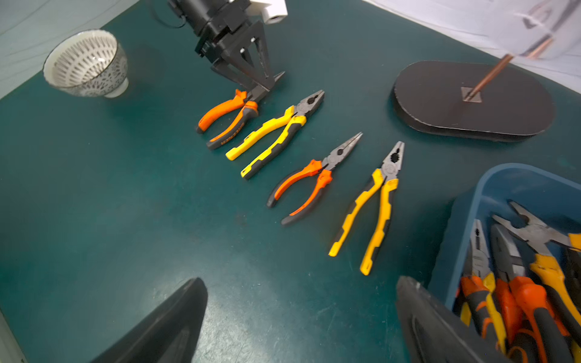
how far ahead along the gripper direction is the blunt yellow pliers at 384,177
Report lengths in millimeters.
Roughly 187 millimeters ahead of the tips.

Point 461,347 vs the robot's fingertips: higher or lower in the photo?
Point 461,347 is lower in the photo.

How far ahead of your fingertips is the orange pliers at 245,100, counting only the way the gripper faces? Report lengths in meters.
That'd be 0.295 meters.

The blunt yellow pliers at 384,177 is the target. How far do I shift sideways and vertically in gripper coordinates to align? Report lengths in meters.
It's 0.113 meters to the right and 0.035 meters down in the gripper's frame.

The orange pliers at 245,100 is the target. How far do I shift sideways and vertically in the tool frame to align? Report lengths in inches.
To center the orange pliers at 245,100 on the tool axis, the gripper moves 3.6 inches to the left and 1.7 inches up.

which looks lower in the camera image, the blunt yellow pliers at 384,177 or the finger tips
The finger tips are lower in the camera image.

